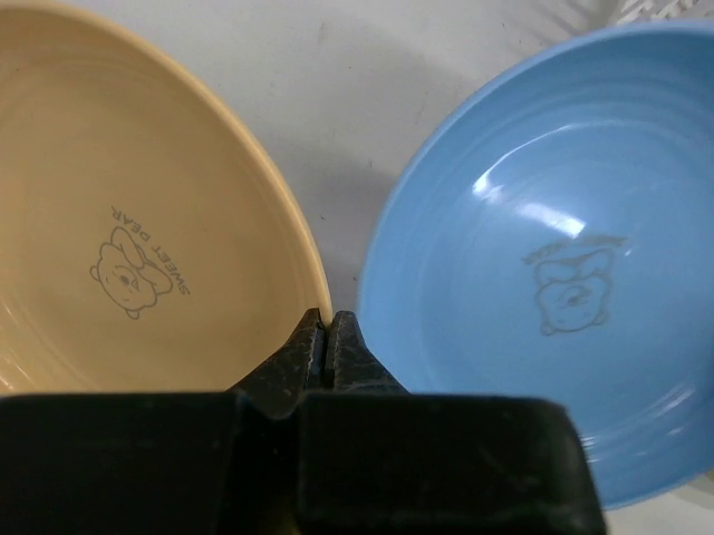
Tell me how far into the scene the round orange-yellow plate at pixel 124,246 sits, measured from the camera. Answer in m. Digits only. 0.163
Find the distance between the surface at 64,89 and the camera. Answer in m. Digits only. 0.145
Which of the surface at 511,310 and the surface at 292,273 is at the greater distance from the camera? surface at 511,310
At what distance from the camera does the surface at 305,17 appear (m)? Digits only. 0.296
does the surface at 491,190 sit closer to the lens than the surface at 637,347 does yep
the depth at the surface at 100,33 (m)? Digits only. 0.129
